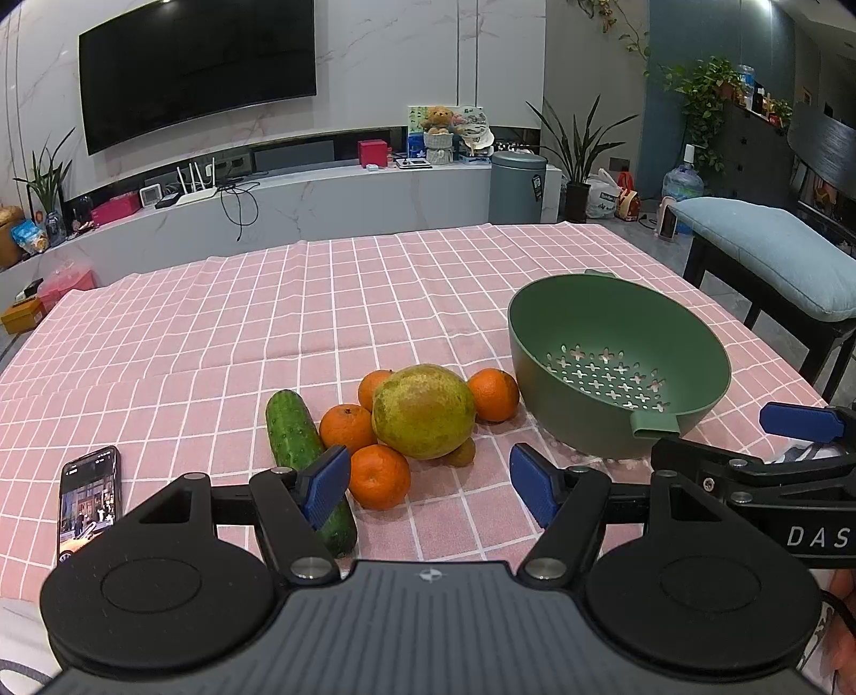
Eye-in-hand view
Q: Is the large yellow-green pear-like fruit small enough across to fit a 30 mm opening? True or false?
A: false
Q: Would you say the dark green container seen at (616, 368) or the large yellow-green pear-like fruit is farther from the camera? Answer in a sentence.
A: That would be the dark green container.
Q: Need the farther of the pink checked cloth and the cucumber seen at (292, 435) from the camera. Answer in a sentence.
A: The farther one is the pink checked cloth.
